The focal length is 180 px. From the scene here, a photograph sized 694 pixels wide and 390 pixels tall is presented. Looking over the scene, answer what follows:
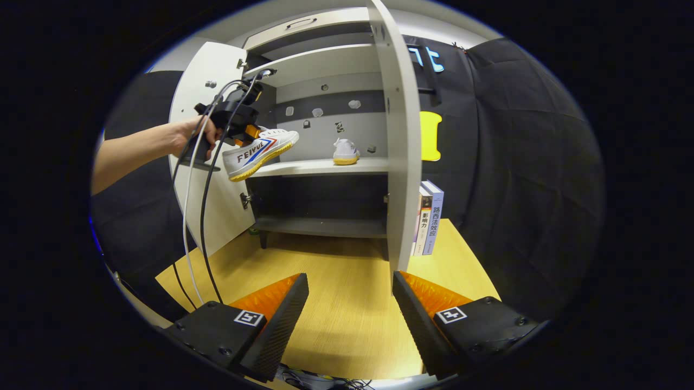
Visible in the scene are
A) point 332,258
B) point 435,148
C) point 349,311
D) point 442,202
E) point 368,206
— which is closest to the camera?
point 349,311

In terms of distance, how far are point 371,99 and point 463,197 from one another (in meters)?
0.79

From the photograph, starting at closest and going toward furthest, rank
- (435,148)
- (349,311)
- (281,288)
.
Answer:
(281,288)
(349,311)
(435,148)

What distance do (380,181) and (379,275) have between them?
452 mm

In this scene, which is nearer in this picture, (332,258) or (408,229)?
(408,229)

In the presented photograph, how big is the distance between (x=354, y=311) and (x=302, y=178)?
0.67m

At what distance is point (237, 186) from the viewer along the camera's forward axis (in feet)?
1.54

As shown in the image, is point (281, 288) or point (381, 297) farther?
point (381, 297)

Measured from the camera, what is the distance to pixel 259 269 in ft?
1.57

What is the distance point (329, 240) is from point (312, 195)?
0.930 ft

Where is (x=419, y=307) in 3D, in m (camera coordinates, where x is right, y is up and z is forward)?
(0.043, -0.074, 0.078)

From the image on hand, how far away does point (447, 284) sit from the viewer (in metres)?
0.37

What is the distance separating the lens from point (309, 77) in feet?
1.81

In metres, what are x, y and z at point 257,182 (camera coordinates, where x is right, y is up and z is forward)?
(-0.340, 0.073, 0.582)

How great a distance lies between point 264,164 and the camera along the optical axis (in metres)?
0.63

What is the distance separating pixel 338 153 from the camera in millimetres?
447

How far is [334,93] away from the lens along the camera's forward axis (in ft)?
1.96

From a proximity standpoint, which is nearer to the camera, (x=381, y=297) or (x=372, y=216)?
(x=381, y=297)

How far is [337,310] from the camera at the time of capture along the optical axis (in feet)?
1.11

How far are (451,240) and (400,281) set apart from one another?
589mm

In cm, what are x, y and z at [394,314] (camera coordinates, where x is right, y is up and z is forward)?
(11.0, -30.7, 30.7)

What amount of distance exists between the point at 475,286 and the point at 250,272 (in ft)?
2.29

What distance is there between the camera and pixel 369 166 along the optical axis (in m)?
0.42
